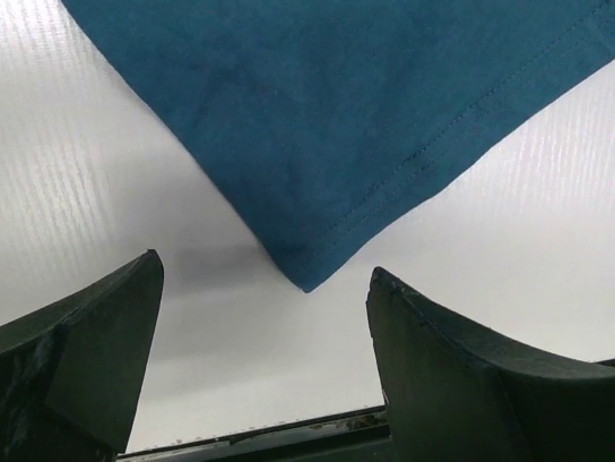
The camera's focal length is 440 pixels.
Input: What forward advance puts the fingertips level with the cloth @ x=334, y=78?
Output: I'd say 5.3cm.
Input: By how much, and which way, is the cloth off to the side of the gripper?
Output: 2.7cm right, more or less.
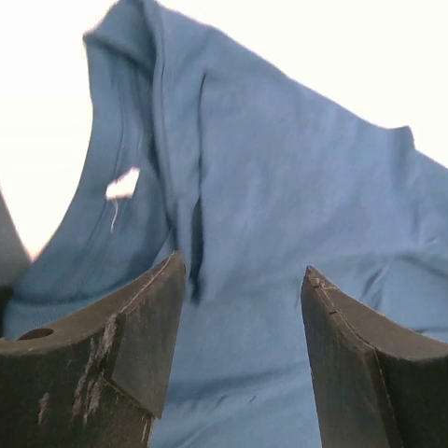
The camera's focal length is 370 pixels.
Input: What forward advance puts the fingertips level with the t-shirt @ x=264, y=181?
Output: I'd say 10.4cm.
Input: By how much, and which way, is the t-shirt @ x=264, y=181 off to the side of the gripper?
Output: 1.4cm right, more or less.
